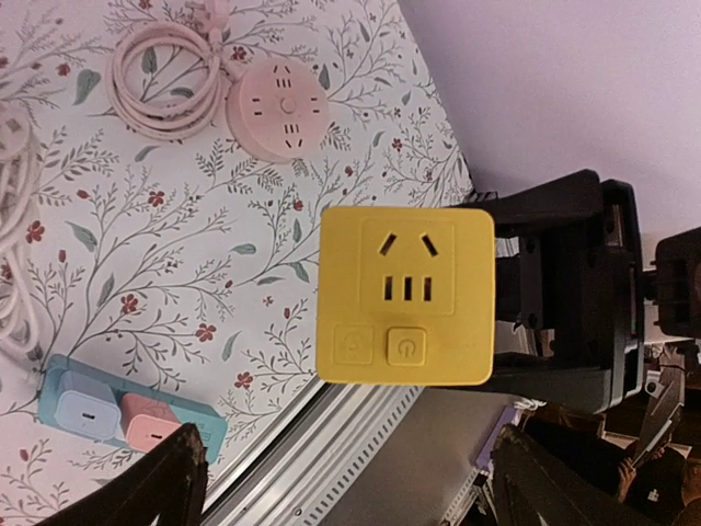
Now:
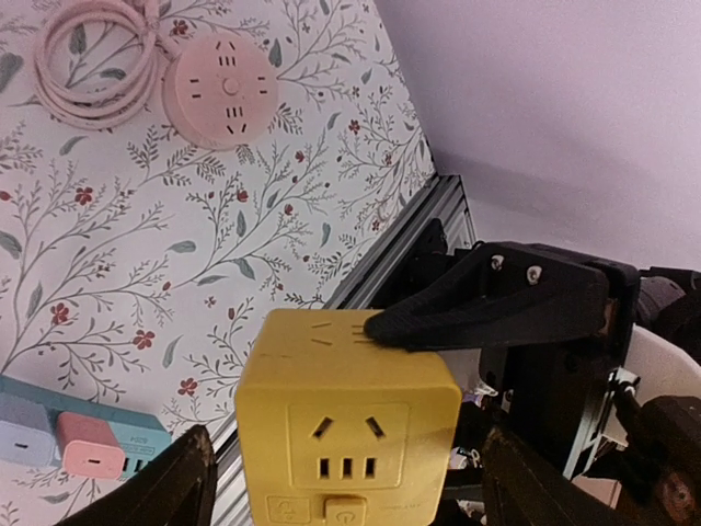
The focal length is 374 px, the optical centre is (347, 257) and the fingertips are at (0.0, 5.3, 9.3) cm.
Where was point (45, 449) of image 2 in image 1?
[111, 421]
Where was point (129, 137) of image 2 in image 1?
[197, 148]
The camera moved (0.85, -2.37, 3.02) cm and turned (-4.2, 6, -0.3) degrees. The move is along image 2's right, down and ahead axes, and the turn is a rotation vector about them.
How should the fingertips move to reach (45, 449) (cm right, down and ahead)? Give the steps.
Same point in image 1: (111, 421)
Lens distortion: too large to triangulate
Depth by eye ≈ 15.0 cm
Right of the camera ≈ -17.8 cm
Down from the camera ≈ 11.4 cm
From the fingertips = (right, down, depth) - fingertips = (-17.8, 11.4, 15.0) - (0.0, 5.3, 9.3) = (-17.8, 6.1, 5.7) cm
Would closing now pinch that exact spot? no
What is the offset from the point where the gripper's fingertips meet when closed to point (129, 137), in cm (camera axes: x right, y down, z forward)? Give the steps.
Same point in image 1: (197, 148)
Lens distortion: too large to triangulate
Depth by eye ≈ 24.5 cm
Right of the camera ≈ -16.8 cm
Down from the camera ≈ -9.2 cm
From the fingertips = (right, down, depth) - fingertips = (-16.8, -9.2, 24.5) - (0.0, 5.3, 9.3) = (-16.8, -14.5, 15.2) cm
Would closing now pinch that exact spot? no
